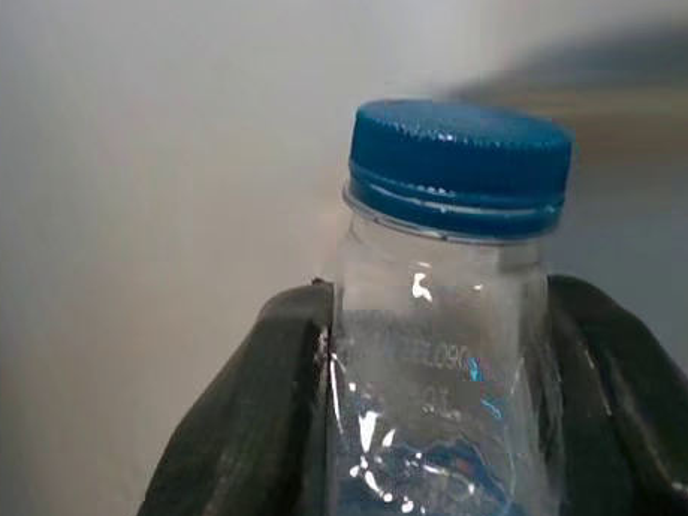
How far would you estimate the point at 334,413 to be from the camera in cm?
8.0

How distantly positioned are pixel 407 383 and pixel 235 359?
2.2cm

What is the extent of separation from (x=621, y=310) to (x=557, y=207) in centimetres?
1.6

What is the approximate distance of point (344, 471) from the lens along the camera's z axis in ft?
0.264

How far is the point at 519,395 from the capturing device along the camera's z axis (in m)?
0.080

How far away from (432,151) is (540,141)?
1.3 centimetres

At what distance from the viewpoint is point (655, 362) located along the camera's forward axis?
67 millimetres

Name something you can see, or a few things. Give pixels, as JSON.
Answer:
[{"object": "water bottle", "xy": [447, 371]}]

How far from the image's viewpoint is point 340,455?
80 millimetres

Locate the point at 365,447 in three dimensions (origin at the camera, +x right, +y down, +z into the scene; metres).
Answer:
(0.003, 0.025, 0.080)

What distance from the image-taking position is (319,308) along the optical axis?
0.267 feet

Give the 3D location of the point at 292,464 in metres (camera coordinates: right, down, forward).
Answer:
(-0.005, 0.021, 0.064)

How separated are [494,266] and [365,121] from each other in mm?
25

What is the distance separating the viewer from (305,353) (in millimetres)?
74

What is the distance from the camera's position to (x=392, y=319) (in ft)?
0.266
